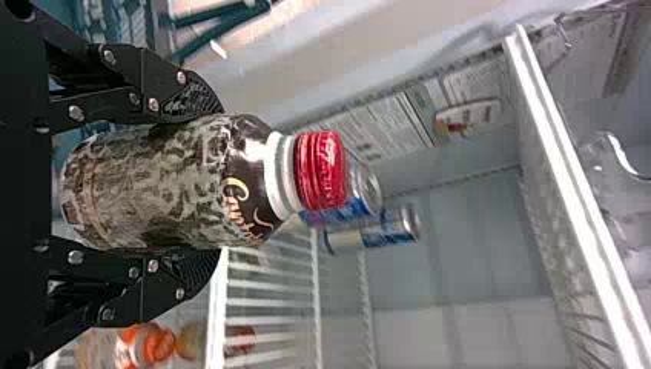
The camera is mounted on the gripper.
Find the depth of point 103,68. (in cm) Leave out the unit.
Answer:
11.1
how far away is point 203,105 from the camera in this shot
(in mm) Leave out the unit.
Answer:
151
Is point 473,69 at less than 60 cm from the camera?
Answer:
Yes.
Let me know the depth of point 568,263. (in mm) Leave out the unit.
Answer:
305
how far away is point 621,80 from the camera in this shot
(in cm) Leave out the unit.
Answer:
33.6
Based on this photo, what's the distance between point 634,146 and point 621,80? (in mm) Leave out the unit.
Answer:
188
